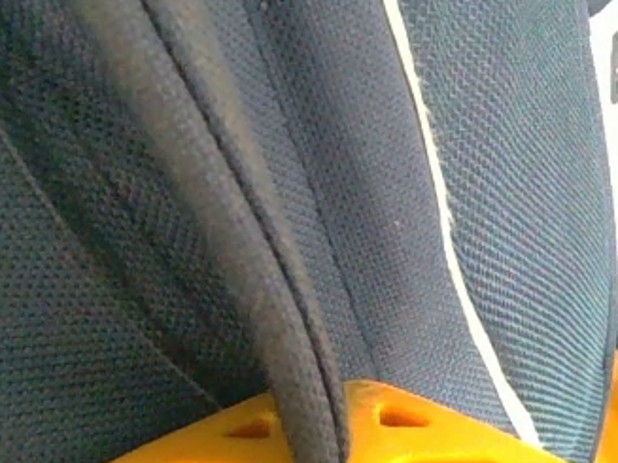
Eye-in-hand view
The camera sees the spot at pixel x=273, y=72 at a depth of 8.0 cm.
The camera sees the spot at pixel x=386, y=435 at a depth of 7.9 cm.
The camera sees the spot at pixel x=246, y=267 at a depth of 6.6 cm.
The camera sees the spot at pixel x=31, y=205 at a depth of 7.7 cm.
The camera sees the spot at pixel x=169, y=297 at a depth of 8.4 cm.
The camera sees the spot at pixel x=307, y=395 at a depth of 7.1 cm.
